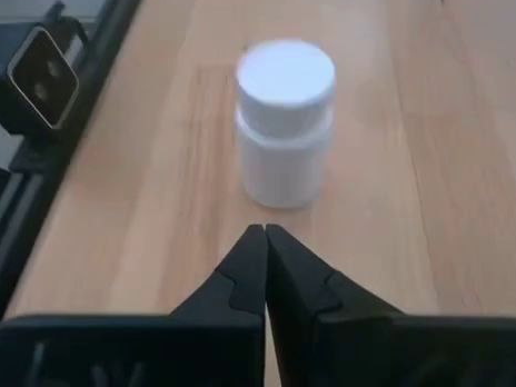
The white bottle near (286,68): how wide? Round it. 4 cm
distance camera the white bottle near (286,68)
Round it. 13 cm
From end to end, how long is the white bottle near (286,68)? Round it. 7 cm
